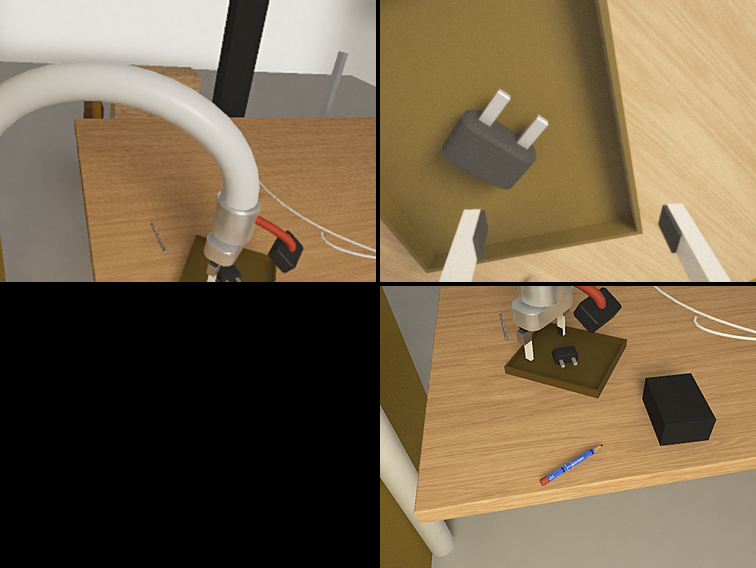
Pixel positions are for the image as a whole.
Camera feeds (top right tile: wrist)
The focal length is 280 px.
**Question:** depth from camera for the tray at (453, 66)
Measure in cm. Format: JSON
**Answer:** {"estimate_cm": 13.0}

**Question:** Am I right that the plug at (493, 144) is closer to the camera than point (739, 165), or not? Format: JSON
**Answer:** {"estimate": true}

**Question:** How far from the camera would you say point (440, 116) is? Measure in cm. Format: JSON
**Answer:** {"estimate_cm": 14.3}

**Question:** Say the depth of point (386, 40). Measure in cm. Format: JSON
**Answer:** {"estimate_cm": 12.2}

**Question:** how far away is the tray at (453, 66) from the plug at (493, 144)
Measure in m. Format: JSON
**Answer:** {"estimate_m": 0.042}

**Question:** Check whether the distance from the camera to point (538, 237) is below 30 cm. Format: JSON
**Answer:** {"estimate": true}

